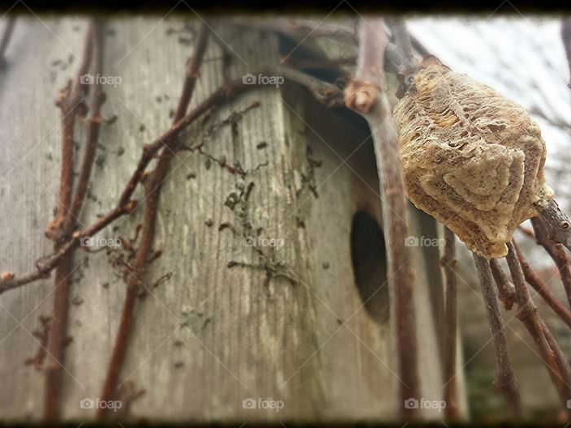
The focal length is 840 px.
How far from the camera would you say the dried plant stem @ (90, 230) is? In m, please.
0.247 m
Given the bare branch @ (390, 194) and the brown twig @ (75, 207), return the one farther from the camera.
The brown twig
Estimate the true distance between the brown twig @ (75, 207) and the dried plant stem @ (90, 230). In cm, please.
1.1 cm
